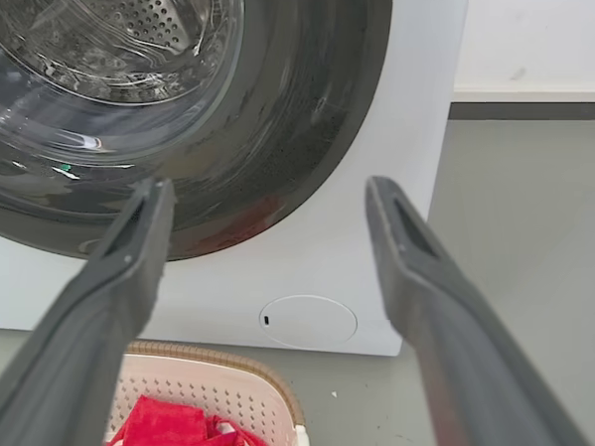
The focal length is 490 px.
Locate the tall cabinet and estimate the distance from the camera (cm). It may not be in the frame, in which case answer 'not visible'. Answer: not visible
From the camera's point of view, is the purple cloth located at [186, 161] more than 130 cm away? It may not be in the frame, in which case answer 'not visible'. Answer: not visible
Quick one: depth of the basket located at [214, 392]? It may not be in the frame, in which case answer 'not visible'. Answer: ~53.2 cm
